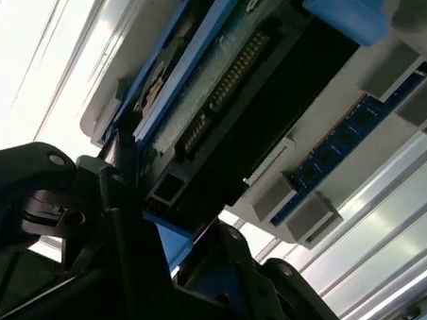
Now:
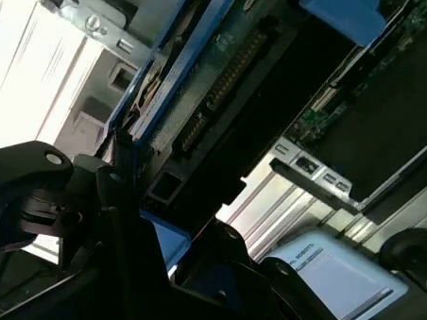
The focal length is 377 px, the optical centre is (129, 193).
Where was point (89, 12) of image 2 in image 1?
out of view
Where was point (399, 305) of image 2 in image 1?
out of view
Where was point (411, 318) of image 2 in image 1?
out of view
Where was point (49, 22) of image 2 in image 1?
out of view
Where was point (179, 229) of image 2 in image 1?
moved
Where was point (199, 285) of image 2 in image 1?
on the gripper
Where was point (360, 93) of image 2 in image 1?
out of view
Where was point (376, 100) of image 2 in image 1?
out of view
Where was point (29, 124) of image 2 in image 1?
[74, 3]
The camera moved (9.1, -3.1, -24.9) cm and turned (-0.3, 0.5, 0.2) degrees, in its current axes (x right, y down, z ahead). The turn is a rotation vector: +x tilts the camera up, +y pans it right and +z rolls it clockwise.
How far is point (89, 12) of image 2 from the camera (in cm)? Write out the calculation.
In image 1: out of view, so can't triangulate
Depth: about 25.3 cm
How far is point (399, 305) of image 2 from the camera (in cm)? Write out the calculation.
In image 1: out of view, so can't triangulate
Depth: about 178.2 cm
